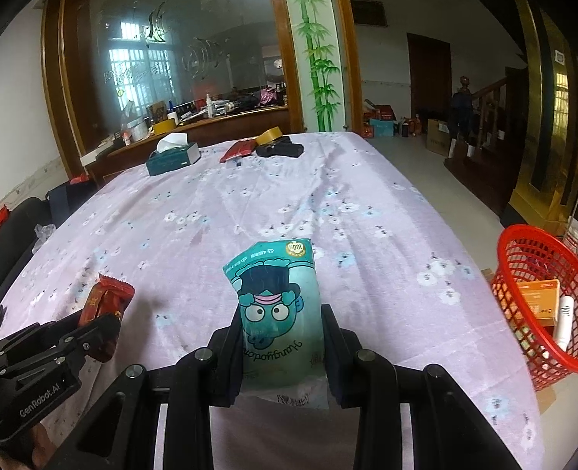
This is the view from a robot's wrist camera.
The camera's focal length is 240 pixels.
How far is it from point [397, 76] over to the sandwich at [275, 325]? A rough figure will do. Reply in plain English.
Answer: I don't see the sandwich anywhere in the frame.
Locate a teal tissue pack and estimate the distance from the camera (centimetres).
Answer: [276, 294], 10 cm
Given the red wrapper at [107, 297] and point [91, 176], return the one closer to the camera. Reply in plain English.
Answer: The red wrapper at [107, 297] is nearer the lens.
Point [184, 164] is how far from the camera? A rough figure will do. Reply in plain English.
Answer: It's roughly 58 cm from the lens.
